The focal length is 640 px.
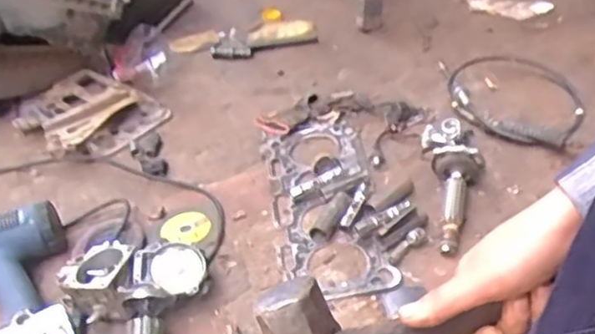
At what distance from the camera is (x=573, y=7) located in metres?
1.246

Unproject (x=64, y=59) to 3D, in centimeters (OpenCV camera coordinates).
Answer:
(-34.1, -15.8, 99.6)

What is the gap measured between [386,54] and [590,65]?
0.358m

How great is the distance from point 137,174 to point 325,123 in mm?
282

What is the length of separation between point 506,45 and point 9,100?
32.76 inches

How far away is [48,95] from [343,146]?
0.445 m

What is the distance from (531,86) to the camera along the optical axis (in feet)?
3.390

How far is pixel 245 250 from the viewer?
2.646 feet

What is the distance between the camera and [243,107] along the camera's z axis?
1.031 meters

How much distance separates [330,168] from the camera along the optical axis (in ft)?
2.901

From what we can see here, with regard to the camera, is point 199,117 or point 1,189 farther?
point 199,117

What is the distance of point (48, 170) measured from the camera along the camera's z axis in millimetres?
932

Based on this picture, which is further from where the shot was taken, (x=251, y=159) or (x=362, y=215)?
(x=251, y=159)

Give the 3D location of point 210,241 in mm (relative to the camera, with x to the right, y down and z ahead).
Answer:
(-108, 94, 818)

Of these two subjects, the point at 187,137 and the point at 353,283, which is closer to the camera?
the point at 353,283

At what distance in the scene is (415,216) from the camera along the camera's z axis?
2.654 feet

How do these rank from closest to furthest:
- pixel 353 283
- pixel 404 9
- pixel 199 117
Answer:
pixel 353 283 → pixel 199 117 → pixel 404 9

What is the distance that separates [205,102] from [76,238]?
12.00 inches

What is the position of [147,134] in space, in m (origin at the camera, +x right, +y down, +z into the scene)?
(-0.218, -0.047, 0.976)

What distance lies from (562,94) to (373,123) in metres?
0.317

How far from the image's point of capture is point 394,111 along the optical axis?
3.280ft

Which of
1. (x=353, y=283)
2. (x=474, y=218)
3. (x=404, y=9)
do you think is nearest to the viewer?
(x=353, y=283)

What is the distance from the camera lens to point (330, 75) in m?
1.106
